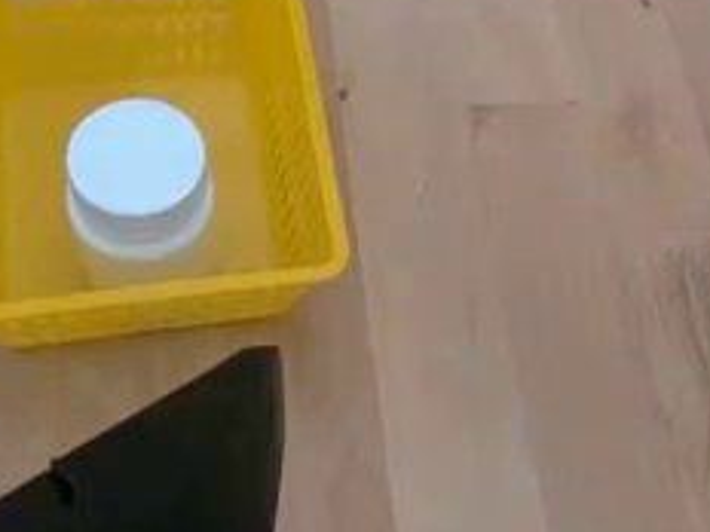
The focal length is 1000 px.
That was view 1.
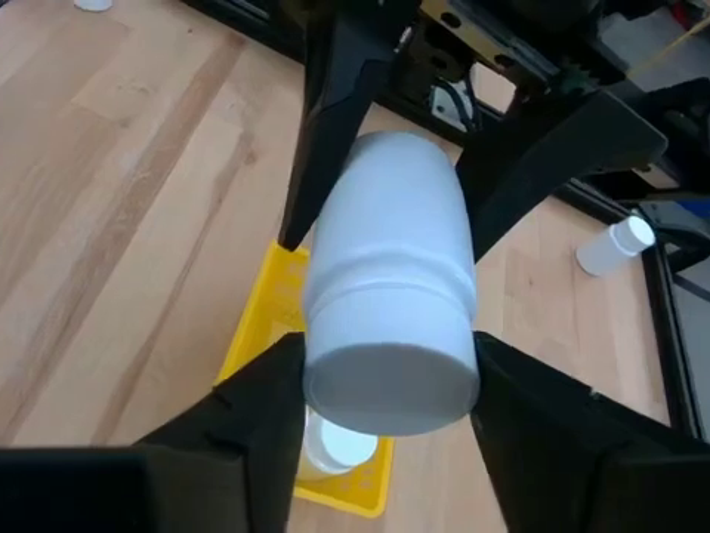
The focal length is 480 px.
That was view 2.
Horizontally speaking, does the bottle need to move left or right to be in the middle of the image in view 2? Left.
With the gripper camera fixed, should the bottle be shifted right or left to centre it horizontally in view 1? Right.
